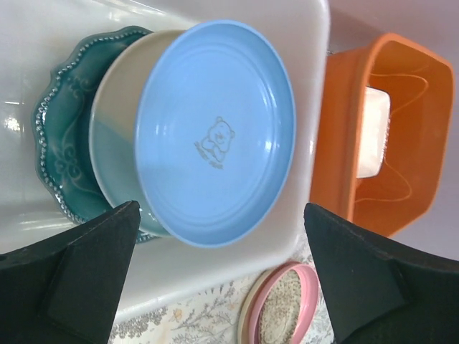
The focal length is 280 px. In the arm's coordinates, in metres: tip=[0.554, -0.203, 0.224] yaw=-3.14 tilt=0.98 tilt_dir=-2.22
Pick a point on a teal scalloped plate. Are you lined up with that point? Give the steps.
Teal scalloped plate: pixel (61, 114)
Spot straight below the gripper: (144, 184)
Error right in the image ≈ -0.041 m
Error up in the image ≈ 0.054 m
Image right, in the arm's axes = (cos(yaw), sin(yaw)) = (cos(-3.14), sin(-3.14)) = (-1.000, -0.002)
Image up, in the arm's axes = (-sin(yaw), cos(yaw)) = (0.002, -1.000)
Move = error right * image right + error up * image up = -0.041 * (-1.000, -0.002) + 0.054 * (0.002, -1.000) = (0.041, -0.054) m
New position = tip + move = (0.554, -0.203) + (0.041, -0.054) = (0.595, -0.257) m
Length of the move = sqrt(0.041^2 + (-0.054)^2) = 0.068 m
Lined up (within 0.02 m)? 0.068 >= 0.02, so no
